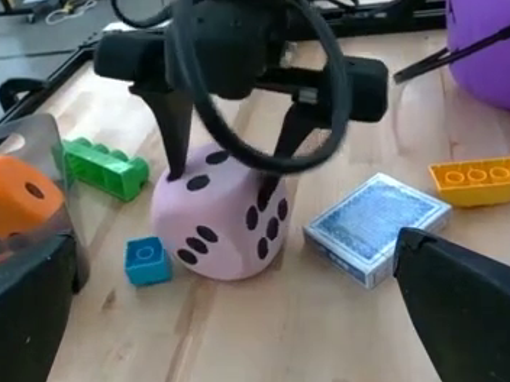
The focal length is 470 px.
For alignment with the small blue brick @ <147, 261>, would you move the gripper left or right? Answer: The side of the gripper that the small blue brick @ <147, 261> is on is the left.
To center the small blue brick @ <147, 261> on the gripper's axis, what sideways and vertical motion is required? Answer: To center the small blue brick @ <147, 261> on the tool axis, the gripper moves 5.0 centimetres to the left and 13.9 centimetres down.
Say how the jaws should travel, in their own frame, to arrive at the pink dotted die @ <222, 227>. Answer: In the gripper's frame, the offset from the fingertips to the pink dotted die @ <222, 227> is 0.6 centimetres to the right, 8.9 centimetres down and 18.3 centimetres forward.
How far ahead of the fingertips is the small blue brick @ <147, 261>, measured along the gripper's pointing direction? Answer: The axial distance from the jaws to the small blue brick @ <147, 261> is 22.2 centimetres.
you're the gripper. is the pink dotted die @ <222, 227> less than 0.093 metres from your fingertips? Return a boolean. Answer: False
